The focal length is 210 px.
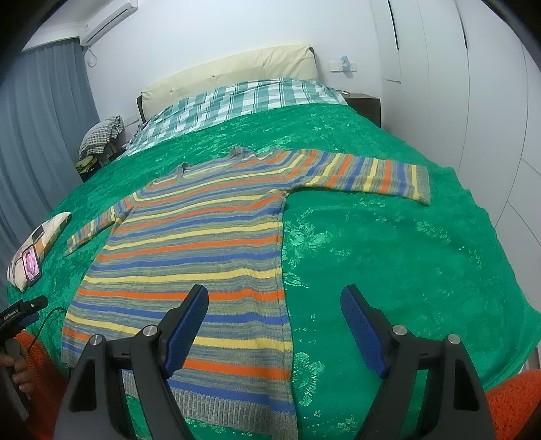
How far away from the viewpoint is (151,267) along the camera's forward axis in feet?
0.83

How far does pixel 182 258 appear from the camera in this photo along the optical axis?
0.831 ft

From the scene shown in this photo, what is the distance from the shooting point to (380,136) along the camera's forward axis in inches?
17.39

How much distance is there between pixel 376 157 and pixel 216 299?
0.38 m

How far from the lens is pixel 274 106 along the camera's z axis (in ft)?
3.40

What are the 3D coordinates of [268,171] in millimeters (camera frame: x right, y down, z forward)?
(-11, -117, 385)

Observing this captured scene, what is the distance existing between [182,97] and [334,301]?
187.7cm

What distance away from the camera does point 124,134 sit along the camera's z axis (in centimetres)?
175.0

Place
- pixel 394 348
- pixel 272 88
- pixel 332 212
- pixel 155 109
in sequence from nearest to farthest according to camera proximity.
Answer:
pixel 394 348
pixel 332 212
pixel 272 88
pixel 155 109

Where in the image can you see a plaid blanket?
(243, 102)

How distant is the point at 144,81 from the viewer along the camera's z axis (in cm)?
136.0

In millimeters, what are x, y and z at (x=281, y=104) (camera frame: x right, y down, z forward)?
(44, -748, 1049)

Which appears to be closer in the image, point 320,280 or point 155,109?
point 320,280

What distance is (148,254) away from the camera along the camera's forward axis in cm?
27.5

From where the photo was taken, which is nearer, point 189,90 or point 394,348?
point 394,348

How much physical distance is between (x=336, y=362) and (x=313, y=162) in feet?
1.10

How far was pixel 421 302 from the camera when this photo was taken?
0.15 meters

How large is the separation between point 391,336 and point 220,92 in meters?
1.70
